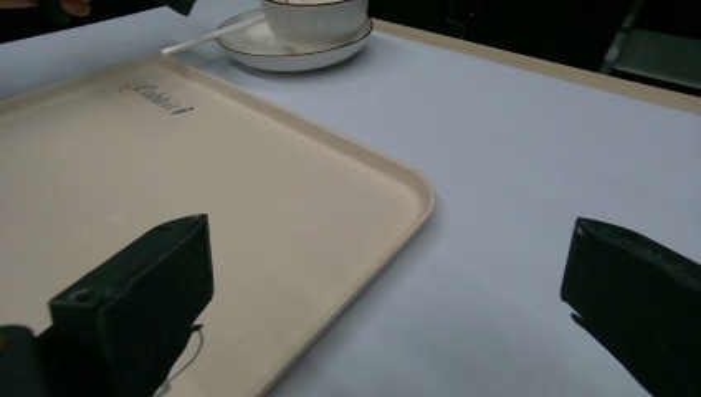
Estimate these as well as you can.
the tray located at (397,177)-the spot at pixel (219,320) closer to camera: the spot at pixel (219,320)
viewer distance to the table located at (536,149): 27.3 centimeters
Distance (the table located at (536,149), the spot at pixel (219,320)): 24.9 centimeters
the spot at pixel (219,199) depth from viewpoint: 24.3 centimeters
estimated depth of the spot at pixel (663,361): 6.7 centimeters
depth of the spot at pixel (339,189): 24.6 centimeters
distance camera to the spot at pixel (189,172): 26.4 centimeters
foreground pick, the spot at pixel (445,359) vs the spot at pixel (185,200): the spot at pixel (445,359)
